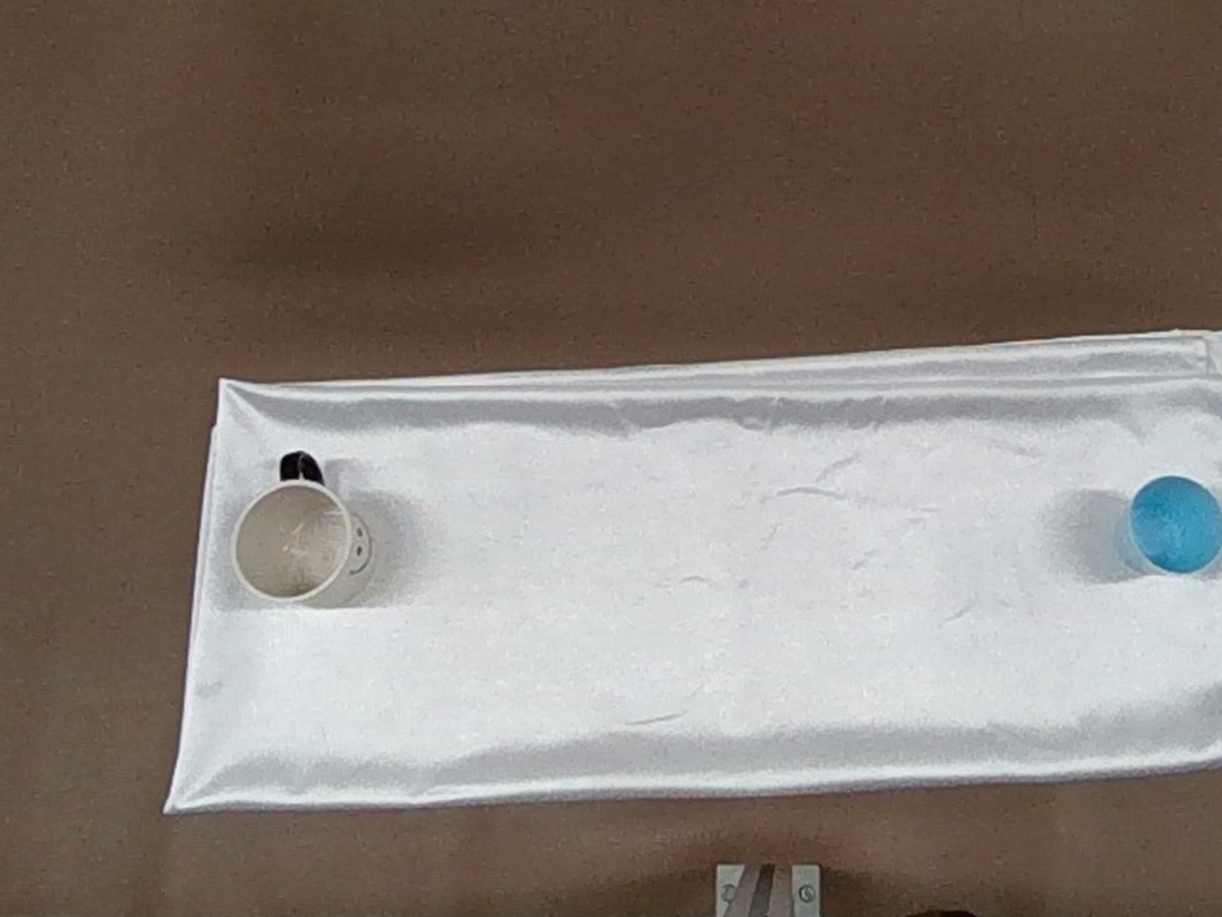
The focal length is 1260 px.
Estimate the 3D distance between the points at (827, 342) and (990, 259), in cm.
16.6
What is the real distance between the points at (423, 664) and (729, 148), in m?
0.522
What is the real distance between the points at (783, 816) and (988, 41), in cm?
70.9
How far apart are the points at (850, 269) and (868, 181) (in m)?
0.088
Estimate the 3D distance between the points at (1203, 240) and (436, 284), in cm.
68.6
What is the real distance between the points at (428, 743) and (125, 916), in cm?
25.7
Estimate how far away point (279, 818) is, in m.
0.978
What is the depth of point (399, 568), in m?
1.043
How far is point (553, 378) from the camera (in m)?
1.079
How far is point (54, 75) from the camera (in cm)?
121.0
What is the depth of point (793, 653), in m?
1.011
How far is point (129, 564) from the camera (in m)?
1.054
